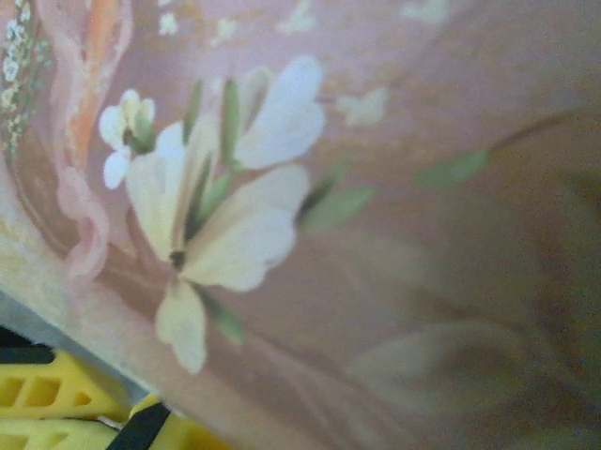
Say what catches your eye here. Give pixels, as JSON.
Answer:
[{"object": "flowered lid", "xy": [357, 233]}]

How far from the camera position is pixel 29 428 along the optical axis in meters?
0.117

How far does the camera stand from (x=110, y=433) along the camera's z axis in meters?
0.117

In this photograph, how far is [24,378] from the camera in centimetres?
13.0

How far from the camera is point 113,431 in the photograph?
118 millimetres

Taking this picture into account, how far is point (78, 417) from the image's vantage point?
120 millimetres

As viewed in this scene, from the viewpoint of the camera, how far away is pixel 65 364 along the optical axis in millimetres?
134

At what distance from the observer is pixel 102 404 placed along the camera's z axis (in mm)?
123
